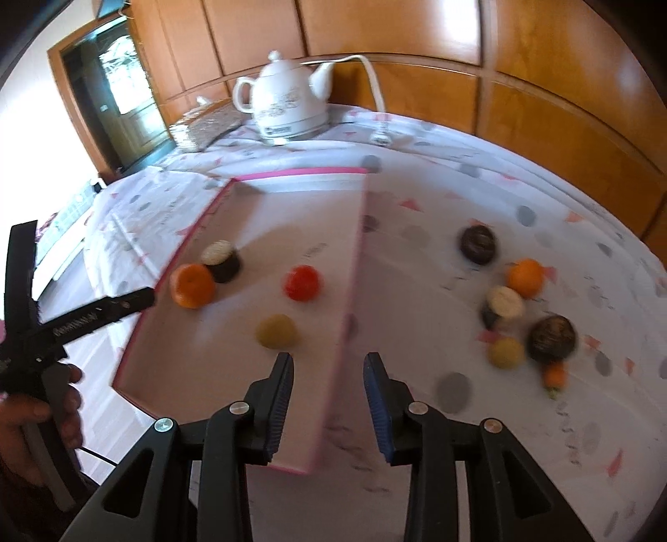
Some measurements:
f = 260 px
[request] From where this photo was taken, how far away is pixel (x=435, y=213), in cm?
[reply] 26 centimeters.
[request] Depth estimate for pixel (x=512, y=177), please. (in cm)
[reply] 24 centimeters.
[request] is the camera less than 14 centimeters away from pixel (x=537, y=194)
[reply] No.
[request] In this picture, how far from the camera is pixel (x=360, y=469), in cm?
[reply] 14 centimeters.
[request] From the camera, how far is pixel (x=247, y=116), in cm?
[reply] 58 centimeters.
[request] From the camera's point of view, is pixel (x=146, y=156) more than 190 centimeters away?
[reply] Yes.
